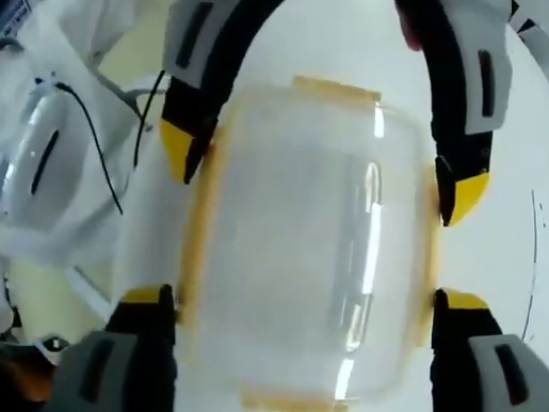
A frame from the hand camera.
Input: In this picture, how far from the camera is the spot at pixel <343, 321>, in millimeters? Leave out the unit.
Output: 171
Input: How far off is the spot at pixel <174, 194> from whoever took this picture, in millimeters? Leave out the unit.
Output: 204
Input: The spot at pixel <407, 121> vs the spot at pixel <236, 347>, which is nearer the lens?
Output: spot at pixel <236, 347>
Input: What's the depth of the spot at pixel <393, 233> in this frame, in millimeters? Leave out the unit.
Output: 186
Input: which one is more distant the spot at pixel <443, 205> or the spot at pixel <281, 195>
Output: spot at pixel <281, 195>
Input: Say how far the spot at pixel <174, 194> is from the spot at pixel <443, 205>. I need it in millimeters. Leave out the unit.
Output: 220
